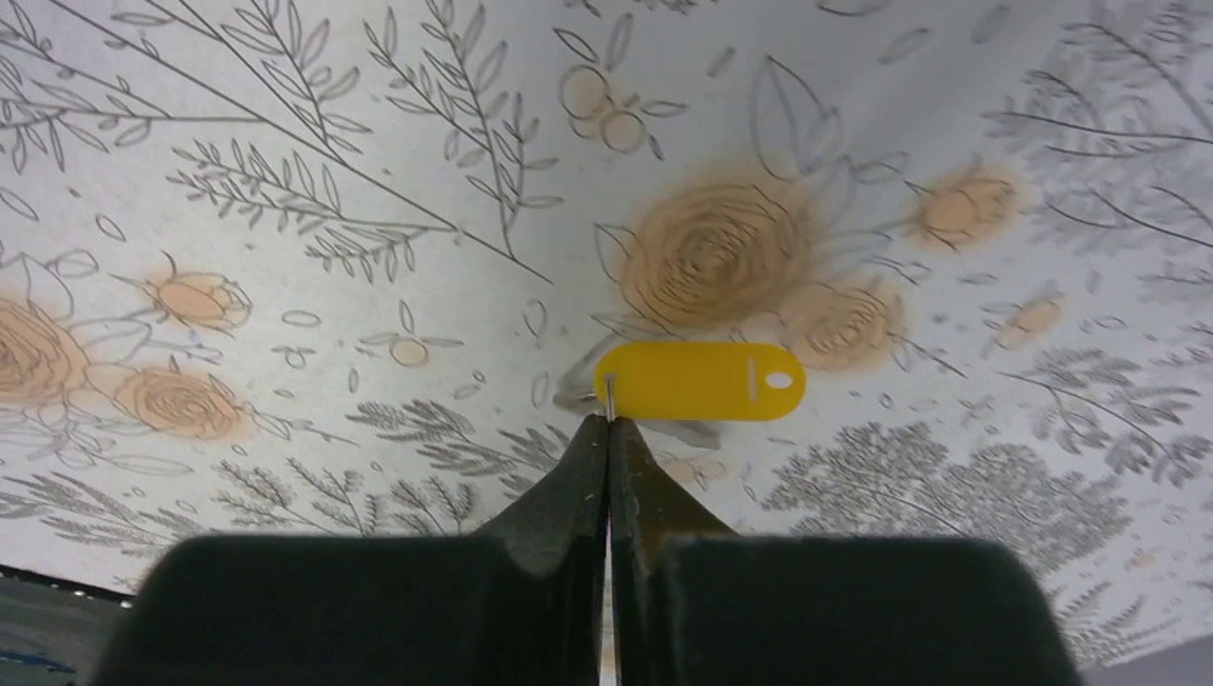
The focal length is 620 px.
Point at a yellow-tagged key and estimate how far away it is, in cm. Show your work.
Pixel: (684, 379)
Edges: (595, 378), (805, 382)
Apparent size = √((805 - 595)² + (382 - 378)²) = 210 px
Real size ≈ 5.3 cm
Distance = focal length × real size / apparent size = 620 × 5.3 / 210 = 15.6 cm
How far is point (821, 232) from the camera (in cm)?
13.8
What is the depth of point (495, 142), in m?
0.119
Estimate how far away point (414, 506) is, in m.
0.198
